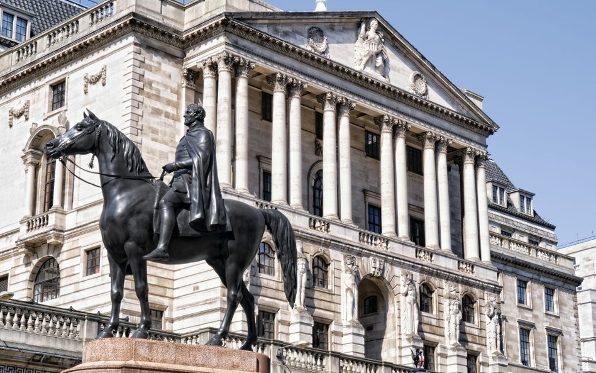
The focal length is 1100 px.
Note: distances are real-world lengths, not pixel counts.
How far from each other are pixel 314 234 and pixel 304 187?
510 cm

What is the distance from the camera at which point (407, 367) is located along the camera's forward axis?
51.8 metres

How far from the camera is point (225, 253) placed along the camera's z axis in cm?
2162

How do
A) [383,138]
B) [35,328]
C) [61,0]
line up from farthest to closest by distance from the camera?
[61,0] > [383,138] > [35,328]

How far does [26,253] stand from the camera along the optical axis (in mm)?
55750

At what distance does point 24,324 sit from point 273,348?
11811mm

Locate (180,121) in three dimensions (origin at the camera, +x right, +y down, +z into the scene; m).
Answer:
(-5.89, -3.23, 55.06)

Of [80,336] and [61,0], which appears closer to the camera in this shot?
[80,336]

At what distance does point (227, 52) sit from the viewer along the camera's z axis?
54344 mm

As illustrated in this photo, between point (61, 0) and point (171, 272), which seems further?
point (61, 0)

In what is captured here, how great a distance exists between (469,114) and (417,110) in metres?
4.80

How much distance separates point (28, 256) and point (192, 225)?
36.9 meters

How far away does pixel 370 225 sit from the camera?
62875 mm

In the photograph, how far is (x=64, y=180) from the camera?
5534 cm

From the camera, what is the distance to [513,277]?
76.2 m

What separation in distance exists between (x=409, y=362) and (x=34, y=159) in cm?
2217

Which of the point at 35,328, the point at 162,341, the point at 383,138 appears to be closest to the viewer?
the point at 162,341

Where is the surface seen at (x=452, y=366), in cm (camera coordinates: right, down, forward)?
(852, 988, 6059)

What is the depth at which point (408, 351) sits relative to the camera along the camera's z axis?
2269 inches

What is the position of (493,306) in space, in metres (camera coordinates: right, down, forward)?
(11.47, 7.02, 64.81)

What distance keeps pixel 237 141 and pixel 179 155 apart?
32638 mm

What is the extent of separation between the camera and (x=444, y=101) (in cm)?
6644
